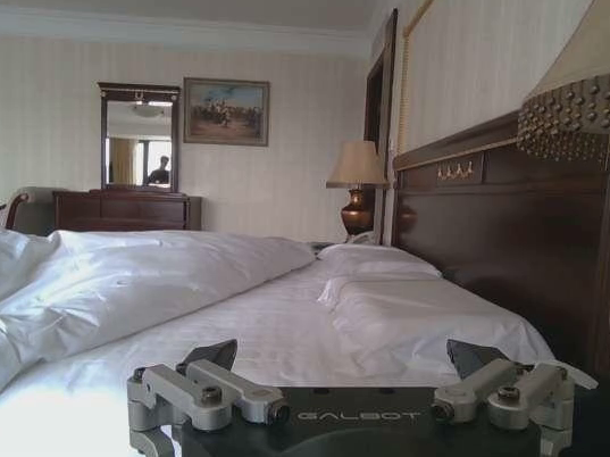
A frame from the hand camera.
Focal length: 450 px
**Question:** Answer this for the image: point (159, 138) closer to the camera than point (504, 160)?
[A] Yes
[B] No
**Answer:** B

**Question:** Estimate the distance that separates point (270, 185) and point (159, 138).
[A] 295 centimetres
[B] 71 centimetres
[C] 184 centimetres
[D] 114 centimetres
**Answer:** D

**Question:** i need the depth for point (267, 332)
[A] 117 centimetres
[B] 232 centimetres
[C] 917 centimetres
[D] 462 centimetres
**Answer:** A

**Question:** what is distance between point (359, 76) and point (504, 160)
[A] 505 centimetres
[B] 217 centimetres
[C] 771 centimetres
[D] 331 centimetres
**Answer:** D

**Question:** What's the camera depth reading for point (410, 165)?
[A] 232 centimetres
[B] 1926 centimetres
[C] 951 centimetres
[D] 470 centimetres
**Answer:** A

